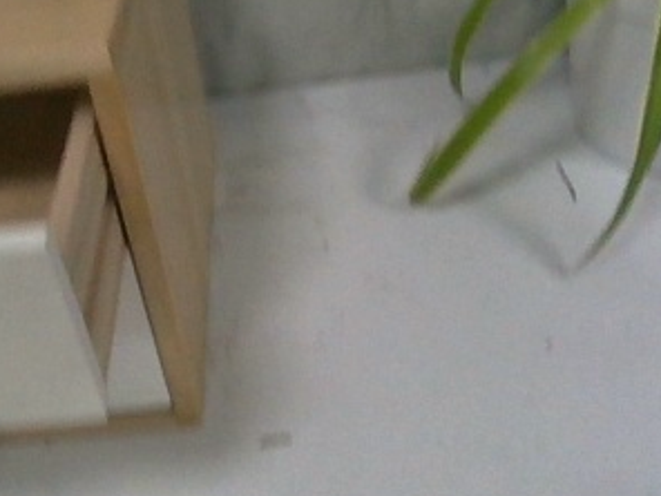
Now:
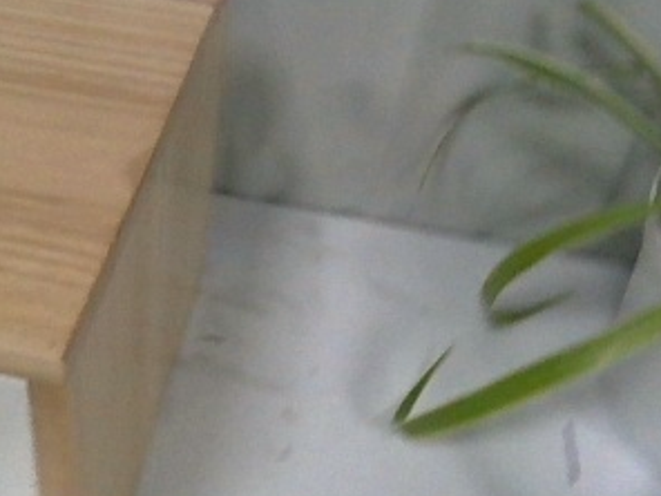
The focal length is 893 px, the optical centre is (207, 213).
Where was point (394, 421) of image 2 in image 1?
[410, 200]
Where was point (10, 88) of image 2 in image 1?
out of view
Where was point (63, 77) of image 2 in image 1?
out of view
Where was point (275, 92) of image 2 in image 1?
out of view
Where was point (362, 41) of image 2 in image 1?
out of view
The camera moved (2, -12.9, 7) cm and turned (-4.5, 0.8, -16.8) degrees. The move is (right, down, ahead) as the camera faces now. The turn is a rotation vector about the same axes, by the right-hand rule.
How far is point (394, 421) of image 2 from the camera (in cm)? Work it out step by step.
Match in image 1: (410, 200)
Lens distortion: small
Corrected for the turn = (410, 200) rotated by (4.5, -0.8, 16.8) degrees = (403, 188)
Disparity in y = 188 - 421 = -233 px
Pixels from centre = 188 - 213 = -25 px
Depth = (focal length * move down - pixels from centre * move ahead) / disparity = (893 * (-12.9) - (-25) * 7) / (-233) = (-11519.7 - (-175)) / (-233) = -11344.7 / (-233) = 48.7 cm
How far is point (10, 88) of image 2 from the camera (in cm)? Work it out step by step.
Match in image 1: out of view, so can't triangulate
Depth: about 33.9 cm
